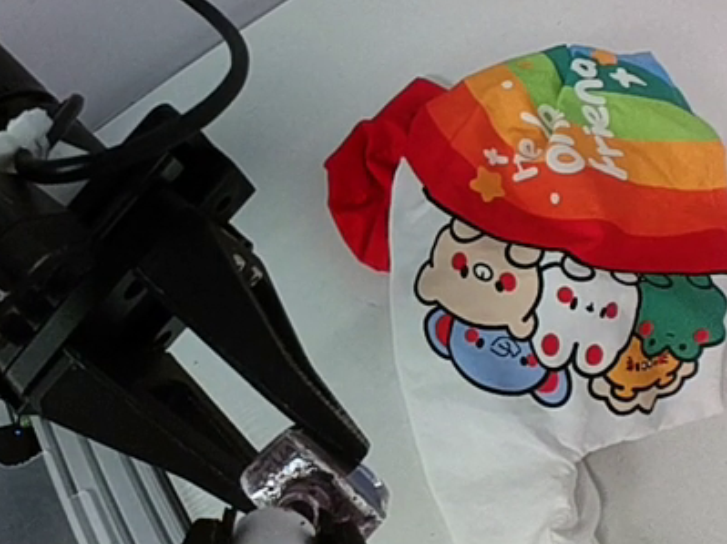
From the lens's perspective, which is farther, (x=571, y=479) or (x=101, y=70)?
(x=101, y=70)

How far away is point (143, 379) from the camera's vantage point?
166 mm

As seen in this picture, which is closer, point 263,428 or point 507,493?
point 507,493

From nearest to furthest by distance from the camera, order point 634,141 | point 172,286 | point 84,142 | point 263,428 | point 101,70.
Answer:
point 172,286 < point 84,142 < point 634,141 < point 263,428 < point 101,70

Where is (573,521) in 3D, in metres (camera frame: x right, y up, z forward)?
(0.136, -0.158, 0.366)

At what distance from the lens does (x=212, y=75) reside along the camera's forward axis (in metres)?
0.633

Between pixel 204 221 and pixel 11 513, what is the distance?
47.0 centimetres

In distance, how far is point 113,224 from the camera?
15.3 cm

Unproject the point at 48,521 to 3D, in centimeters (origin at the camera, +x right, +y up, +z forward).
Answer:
(-25.9, -21.9, 45.9)

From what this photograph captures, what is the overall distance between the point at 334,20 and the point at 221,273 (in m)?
0.542

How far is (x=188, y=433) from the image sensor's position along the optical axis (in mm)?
156

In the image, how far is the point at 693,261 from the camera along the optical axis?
15.69 inches

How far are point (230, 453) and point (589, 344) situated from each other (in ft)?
0.908

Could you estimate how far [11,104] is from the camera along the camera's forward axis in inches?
6.79

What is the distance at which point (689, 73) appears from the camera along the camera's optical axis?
0.520 metres

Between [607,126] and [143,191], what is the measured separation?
37.6cm

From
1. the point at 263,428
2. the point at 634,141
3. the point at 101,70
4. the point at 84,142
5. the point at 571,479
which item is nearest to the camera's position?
the point at 84,142

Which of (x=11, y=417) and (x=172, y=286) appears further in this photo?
(x=11, y=417)

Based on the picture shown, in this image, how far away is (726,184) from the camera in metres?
0.444

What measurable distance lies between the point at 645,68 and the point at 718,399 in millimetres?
266

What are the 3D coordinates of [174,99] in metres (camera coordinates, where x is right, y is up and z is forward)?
(-0.200, 0.184, 0.628)

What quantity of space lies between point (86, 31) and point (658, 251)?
1.820ft

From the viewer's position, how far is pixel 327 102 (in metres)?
0.582
